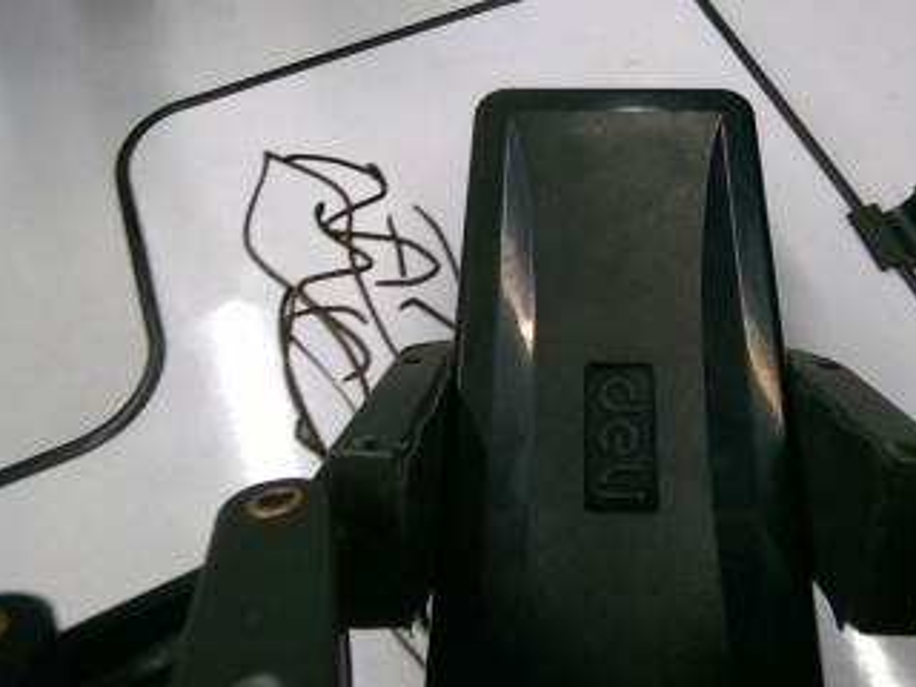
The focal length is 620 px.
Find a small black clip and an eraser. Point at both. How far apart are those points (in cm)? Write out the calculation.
Small black clip: at (900, 227), depth ≈ 14.7 cm
Eraser: at (608, 373), depth ≈ 7.9 cm
Offset in the image plane ≈ 8.2 cm
Depth offset = 14.7 - 7.9 = 6.8 cm
Distance = √(offset in the image plane² + depth offset²) = √(8.2² + 6.8²) = 10.7 cm
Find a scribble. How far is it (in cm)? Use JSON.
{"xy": [330, 270], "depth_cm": 14.3}
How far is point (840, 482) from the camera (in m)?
0.068
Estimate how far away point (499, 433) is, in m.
0.077
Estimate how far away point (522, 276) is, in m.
0.085
